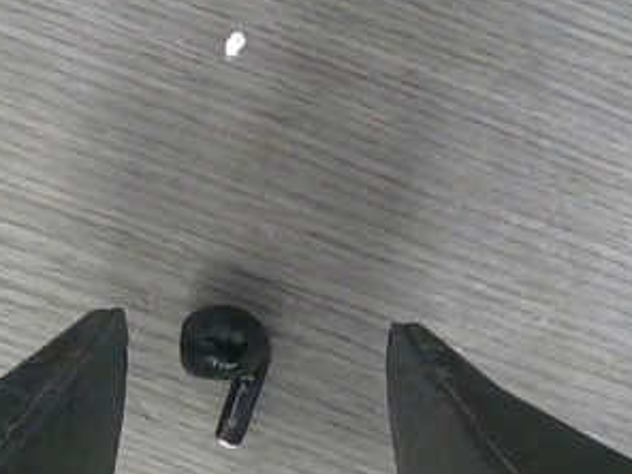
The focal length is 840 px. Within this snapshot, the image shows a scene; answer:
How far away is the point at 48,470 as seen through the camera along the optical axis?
96 millimetres

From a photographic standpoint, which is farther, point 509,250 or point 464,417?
point 509,250

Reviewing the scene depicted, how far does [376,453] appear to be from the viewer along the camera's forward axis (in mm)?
180

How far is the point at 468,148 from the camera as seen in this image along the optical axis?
6.52 inches

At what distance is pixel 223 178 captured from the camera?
16.7 centimetres

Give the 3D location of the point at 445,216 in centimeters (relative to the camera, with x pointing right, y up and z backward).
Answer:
(2.6, 0.4, -16.9)

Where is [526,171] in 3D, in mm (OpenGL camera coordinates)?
(41, 13, -167)

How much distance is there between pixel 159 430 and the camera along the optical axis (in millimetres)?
179

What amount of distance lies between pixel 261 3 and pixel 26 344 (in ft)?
0.282

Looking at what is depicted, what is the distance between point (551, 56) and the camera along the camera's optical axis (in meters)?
0.162

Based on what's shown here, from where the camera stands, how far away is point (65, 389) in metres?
0.105

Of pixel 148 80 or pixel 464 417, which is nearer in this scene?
pixel 464 417

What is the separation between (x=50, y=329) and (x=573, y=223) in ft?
0.359

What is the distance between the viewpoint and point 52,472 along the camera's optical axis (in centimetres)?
9.8

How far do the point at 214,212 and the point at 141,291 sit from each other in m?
0.023

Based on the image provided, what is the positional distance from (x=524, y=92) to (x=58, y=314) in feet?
0.342

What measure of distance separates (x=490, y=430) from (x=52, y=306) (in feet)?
0.358

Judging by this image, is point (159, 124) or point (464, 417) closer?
point (464, 417)

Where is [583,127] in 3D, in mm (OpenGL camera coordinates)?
(52, 21, -165)

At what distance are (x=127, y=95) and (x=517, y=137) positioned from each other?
0.252 feet

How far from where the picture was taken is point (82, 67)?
0.162 metres
